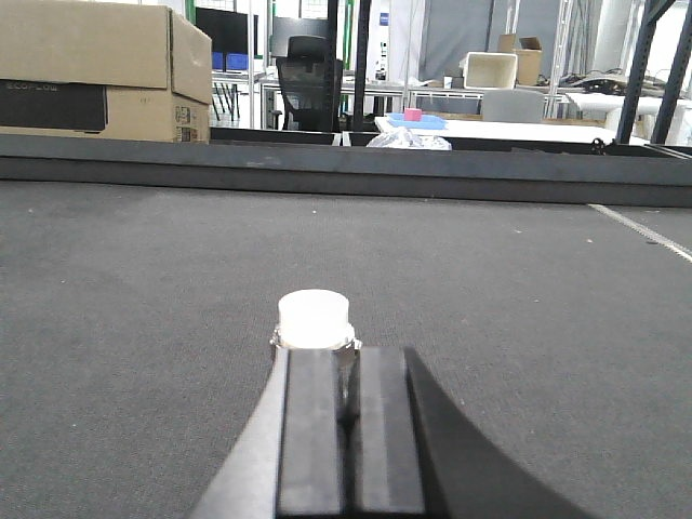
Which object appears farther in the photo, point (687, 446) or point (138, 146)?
point (138, 146)

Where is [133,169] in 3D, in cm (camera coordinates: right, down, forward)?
(-36.5, -12.7, 92.8)

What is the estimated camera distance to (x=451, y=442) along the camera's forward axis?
0.267 ft

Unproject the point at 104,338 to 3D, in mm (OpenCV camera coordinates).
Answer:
(-203, 81, 454)

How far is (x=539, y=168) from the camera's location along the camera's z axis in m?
0.92

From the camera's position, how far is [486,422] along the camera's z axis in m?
0.37

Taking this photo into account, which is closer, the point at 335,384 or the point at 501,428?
the point at 335,384

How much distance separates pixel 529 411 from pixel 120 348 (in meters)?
0.32

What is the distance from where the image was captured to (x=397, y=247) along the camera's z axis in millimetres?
699

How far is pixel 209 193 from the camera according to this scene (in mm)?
910

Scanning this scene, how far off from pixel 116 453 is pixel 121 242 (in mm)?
386

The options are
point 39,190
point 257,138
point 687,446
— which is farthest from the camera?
point 257,138

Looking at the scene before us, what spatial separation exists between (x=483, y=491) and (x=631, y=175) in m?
0.98

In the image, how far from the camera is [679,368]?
1.440ft

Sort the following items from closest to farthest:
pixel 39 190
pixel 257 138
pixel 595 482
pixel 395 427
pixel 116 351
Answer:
pixel 395 427 → pixel 595 482 → pixel 116 351 → pixel 39 190 → pixel 257 138

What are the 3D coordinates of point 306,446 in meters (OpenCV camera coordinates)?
(-0.006, 0.032, 0.084)

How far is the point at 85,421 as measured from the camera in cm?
35.7

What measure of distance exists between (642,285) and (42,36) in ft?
3.14

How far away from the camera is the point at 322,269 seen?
2.019 ft

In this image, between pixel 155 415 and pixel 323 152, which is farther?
pixel 323 152

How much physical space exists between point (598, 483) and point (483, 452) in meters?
0.29

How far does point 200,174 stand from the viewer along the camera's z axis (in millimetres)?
931

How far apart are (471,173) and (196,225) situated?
47.4cm
